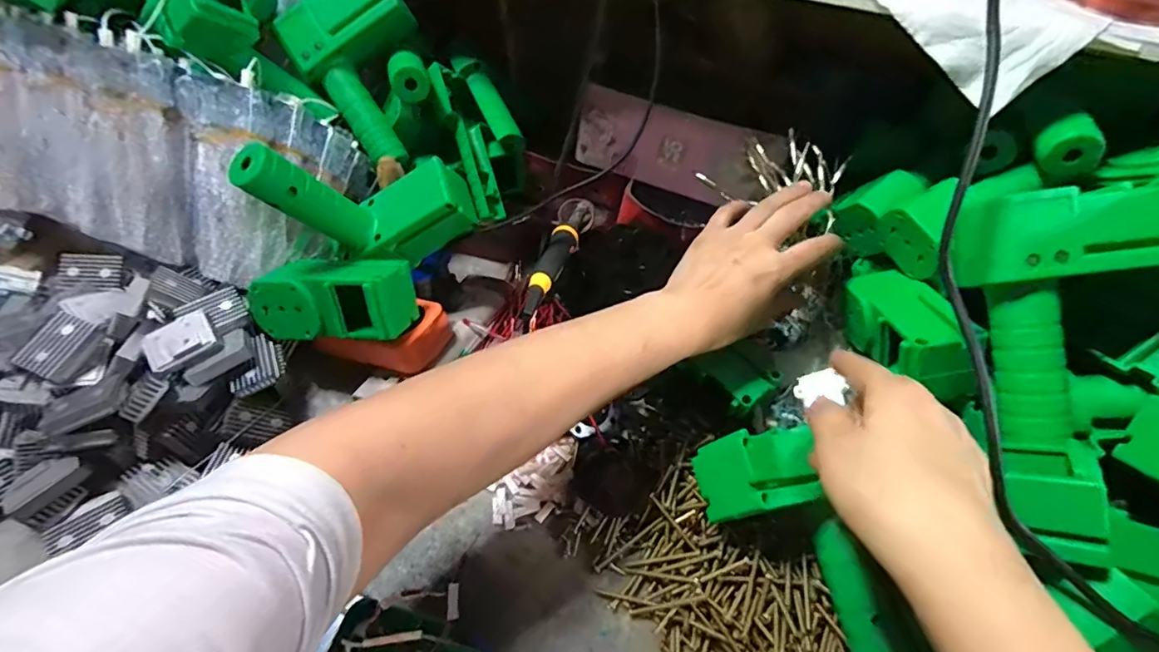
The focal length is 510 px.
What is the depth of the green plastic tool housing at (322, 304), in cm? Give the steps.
Edges: (246, 297), (416, 297)
True span: about 13.4 cm
Span in the image = 416 - 246 = 170 px
Distance from the camera = focal length * true span / span in the image = 510 * 13.4 / 170 = 40.2 cm
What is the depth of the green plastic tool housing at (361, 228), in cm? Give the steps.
Edges: (232, 184), (473, 203)
True span: about 19.3 cm
Span in the image = sqrt((473 - 232)^2 + (203 - 184)^2) = 242 px
Distance from the camera = focal length * true span / span in the image = 510 * 19.3 / 242 = 40.7 cm
